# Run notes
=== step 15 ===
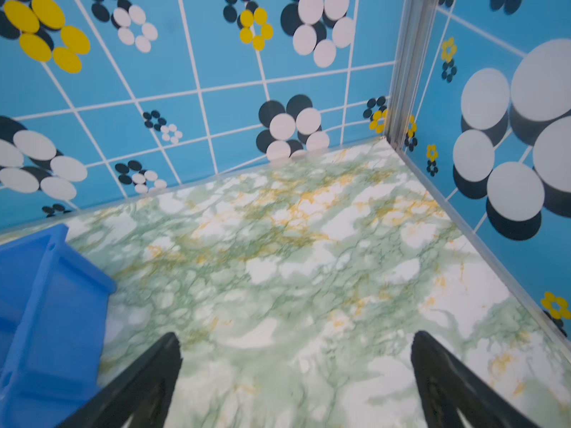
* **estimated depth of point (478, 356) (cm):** 26
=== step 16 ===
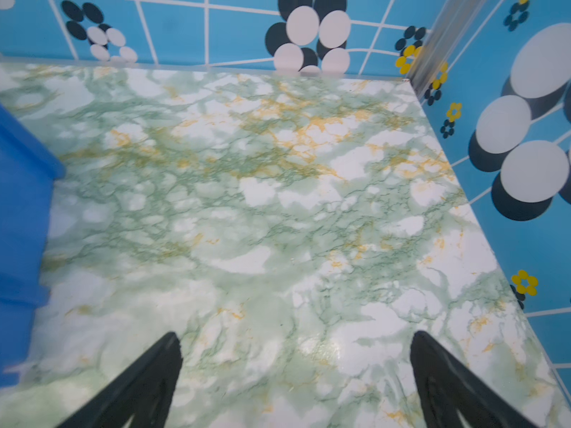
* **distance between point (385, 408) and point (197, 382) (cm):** 18
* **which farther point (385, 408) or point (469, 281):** point (469, 281)
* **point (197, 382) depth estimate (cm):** 22
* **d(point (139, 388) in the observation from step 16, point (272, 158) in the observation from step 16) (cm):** 29
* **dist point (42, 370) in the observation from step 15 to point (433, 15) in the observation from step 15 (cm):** 67
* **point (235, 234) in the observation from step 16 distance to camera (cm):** 28
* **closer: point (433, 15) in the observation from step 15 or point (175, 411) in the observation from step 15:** point (175, 411) in the observation from step 15
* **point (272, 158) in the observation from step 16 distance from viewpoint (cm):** 33
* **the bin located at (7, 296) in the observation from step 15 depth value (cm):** 34
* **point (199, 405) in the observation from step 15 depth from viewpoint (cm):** 27
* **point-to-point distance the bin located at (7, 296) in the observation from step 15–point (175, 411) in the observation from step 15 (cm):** 29
